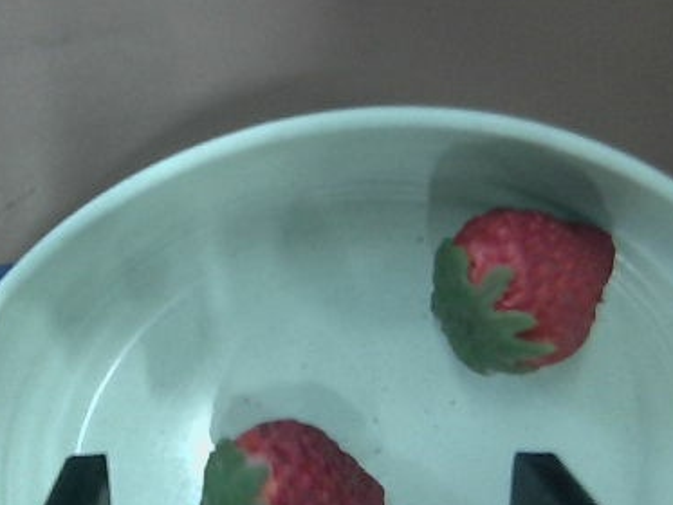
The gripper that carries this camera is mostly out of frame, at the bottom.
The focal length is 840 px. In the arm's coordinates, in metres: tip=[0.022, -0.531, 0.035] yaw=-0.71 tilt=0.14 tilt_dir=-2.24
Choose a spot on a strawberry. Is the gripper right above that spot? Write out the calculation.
Strawberry: at (285, 500)
Going straight down, the gripper lands at: (307, 442)
Gap right in the picture: about -0.005 m
Gap up in the picture: about -0.008 m
Picture right, in the arm's axes = (cos(yaw), sin(yaw)) = (cos(-0.71), sin(-0.71)) = (0.758, -0.652)
Picture up, in the arm's axes = (-sin(yaw), cos(yaw)) = (0.652, 0.758)
Move = gap right * picture right + gap up * picture up = -0.005 * (0.758, -0.652) + (-0.008) * (0.652, 0.758) = (-0.009, -0.003) m
Goal = tip + move = (0.022, -0.531) + (-0.009, -0.003) = (0.013, -0.534) m
Distance to move = sqrt((-0.009)^2 + (-0.003)^2) = 0.009 m
Lined up (within 0.02 m)? 0.009 < 0.02, so yes
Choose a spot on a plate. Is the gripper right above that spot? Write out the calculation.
Plate: at (242, 284)
Going straight down, the gripper lands at: (307, 442)
Gap right in the picture: about -0.013 m
Gap up in the picture: about 0.029 m
Picture right, in the arm's axes = (cos(yaw), sin(yaw)) = (cos(-0.71), sin(-0.71)) = (0.758, -0.652)
Picture up, in the arm's axes = (-sin(yaw), cos(yaw)) = (0.652, 0.758)
Move = gap right * picture right + gap up * picture up = -0.013 * (0.758, -0.652) + 0.029 * (0.652, 0.758) = (0.009, 0.030) m
Goal = tip + move = (0.022, -0.531) + (0.009, 0.030) = (0.031, -0.501) m
Distance to move = sqrt(0.009^2 + 0.030^2) = 0.031 m
Lined up (within 0.02 m)? 0.031 >= 0.02, so no
